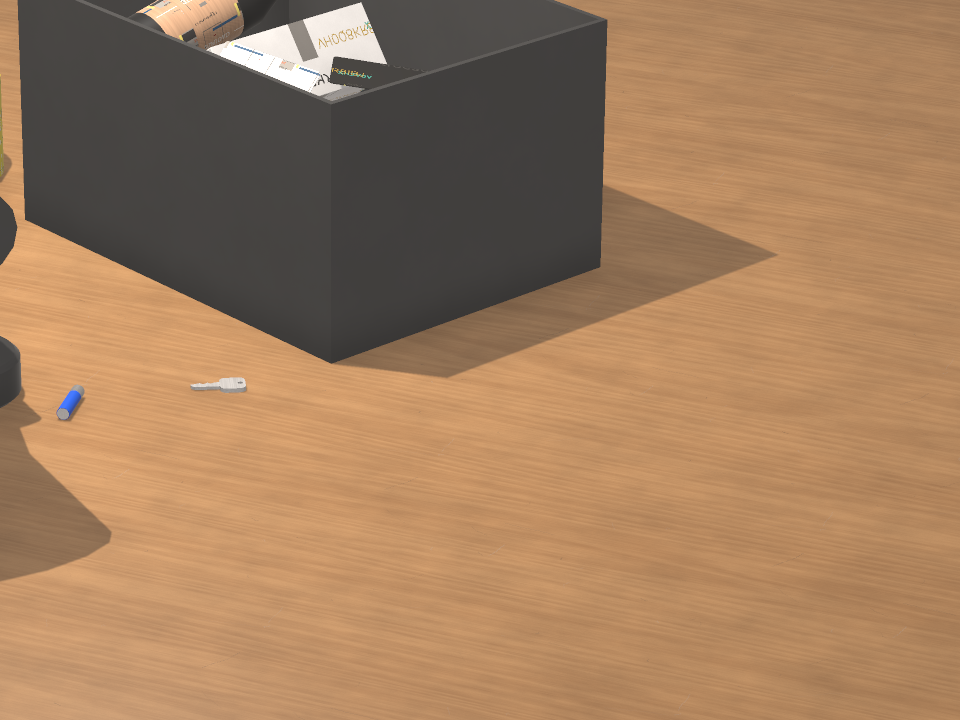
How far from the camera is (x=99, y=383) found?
3.24 metres

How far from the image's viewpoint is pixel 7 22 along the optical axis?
13.135 ft

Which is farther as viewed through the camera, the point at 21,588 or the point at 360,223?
the point at 360,223

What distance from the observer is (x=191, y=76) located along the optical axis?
10.873ft

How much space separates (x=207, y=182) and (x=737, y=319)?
1.463 feet

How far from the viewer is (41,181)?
11.522ft

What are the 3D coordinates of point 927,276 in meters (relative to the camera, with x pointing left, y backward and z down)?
(-0.375, -3.460, -0.070)

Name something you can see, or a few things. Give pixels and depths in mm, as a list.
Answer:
- key (223,385): 3232 mm

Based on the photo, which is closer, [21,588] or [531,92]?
[21,588]

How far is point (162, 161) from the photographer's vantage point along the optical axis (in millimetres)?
3375

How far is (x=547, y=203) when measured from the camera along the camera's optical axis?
11.149 feet

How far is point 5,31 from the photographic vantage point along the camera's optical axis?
13.058 ft

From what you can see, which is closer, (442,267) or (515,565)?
(515,565)

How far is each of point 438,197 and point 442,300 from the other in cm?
9.2

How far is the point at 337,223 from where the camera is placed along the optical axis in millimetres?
3236

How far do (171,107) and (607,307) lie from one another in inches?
15.45

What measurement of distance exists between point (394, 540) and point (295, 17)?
31.87 inches

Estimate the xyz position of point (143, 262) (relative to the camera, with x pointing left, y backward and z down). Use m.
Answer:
(0.280, -3.434, -0.081)
